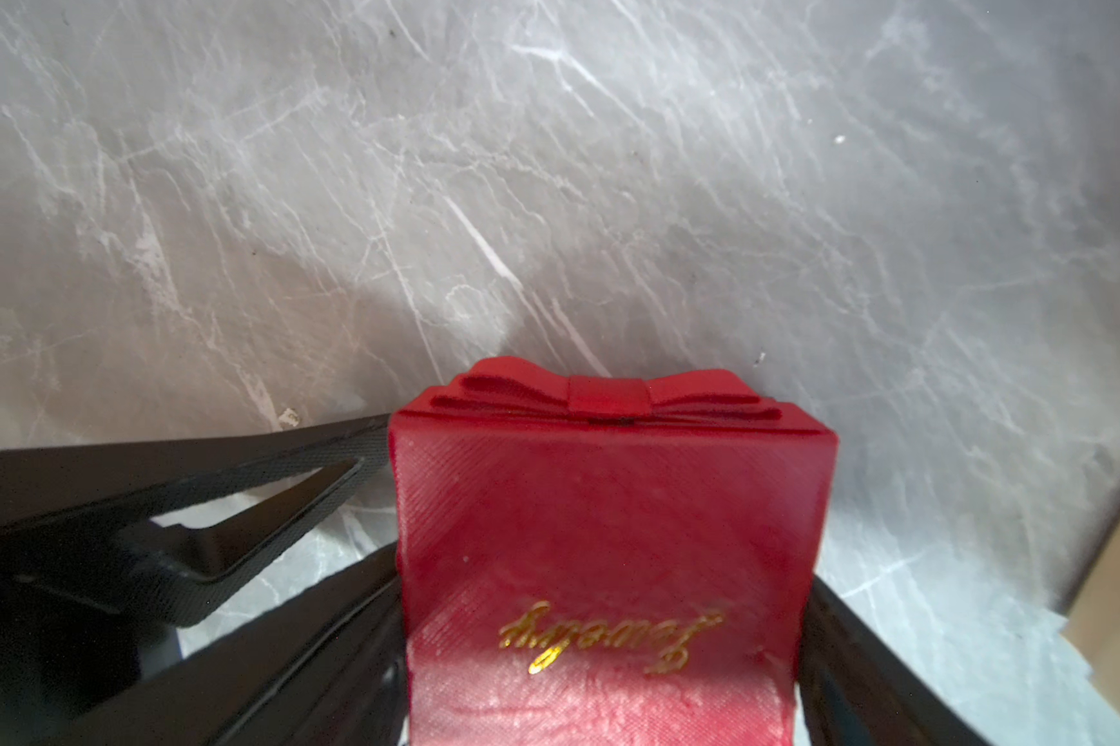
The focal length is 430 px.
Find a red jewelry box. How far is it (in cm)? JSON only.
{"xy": [612, 511], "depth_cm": 8.2}
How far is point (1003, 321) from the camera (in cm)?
10.4
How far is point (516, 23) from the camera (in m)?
0.113
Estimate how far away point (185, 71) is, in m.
0.132
